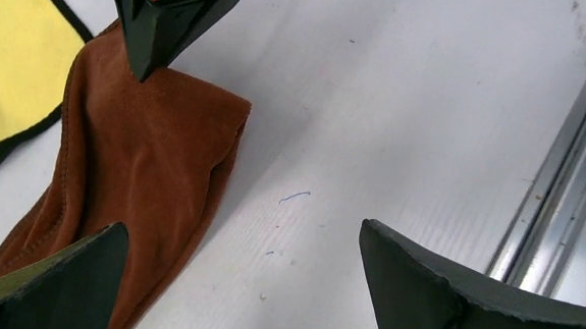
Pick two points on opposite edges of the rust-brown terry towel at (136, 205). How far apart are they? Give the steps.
Real span ≈ 12.4 cm
Opposite edges: (56, 166), (202, 237)
Span in the image = √((202 − 56)² + (237 − 166)²) = 162 px
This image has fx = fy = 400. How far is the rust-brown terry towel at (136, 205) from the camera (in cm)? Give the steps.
Distance from the camera = focal length × real span ÷ span in the image = 400 × 12.4 ÷ 162 = 30.6 cm
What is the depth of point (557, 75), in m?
0.287
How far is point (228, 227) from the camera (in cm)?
29.6
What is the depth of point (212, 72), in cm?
33.5
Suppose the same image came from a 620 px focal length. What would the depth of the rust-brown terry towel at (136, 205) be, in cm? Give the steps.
Distance from the camera = focal length × real span ÷ span in the image = 620 × 12.4 ÷ 162 = 47.5 cm
